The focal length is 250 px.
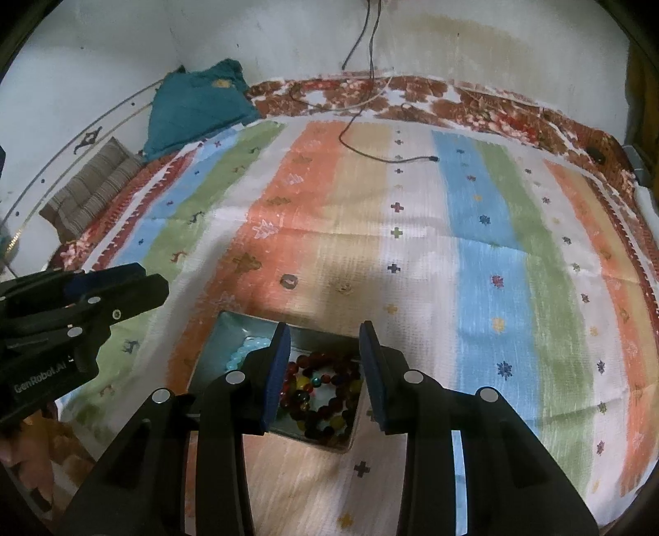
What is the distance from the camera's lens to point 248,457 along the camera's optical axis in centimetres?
18.4

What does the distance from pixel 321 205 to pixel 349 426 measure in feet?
1.008

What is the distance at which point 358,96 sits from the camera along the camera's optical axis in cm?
66.2

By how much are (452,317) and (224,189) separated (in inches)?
17.23

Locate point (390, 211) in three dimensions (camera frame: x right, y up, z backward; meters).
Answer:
(0.090, 0.085, -0.359)

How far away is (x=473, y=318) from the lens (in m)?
0.249

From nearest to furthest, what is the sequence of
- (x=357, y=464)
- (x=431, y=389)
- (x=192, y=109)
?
1. (x=431, y=389)
2. (x=357, y=464)
3. (x=192, y=109)

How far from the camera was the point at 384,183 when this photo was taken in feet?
1.327

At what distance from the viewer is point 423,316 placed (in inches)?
10.26

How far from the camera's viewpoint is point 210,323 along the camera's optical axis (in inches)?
10.55

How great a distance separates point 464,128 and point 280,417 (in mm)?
747

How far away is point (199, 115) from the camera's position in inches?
24.56

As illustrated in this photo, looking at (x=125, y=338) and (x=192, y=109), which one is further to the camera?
(x=192, y=109)

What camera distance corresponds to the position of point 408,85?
2.167 ft

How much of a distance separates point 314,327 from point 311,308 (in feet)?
0.082

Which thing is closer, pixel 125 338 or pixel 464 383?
pixel 464 383

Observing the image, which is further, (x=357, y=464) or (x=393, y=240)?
(x=393, y=240)

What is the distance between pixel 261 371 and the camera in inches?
3.26

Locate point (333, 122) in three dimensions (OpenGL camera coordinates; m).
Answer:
(0.010, 0.377, -0.574)

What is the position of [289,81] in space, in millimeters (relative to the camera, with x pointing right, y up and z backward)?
(-154, 731, -780)

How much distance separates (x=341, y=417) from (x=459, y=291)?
19.1 cm

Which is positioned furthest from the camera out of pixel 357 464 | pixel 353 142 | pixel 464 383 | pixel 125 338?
pixel 353 142

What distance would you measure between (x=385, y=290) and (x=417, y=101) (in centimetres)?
66.9
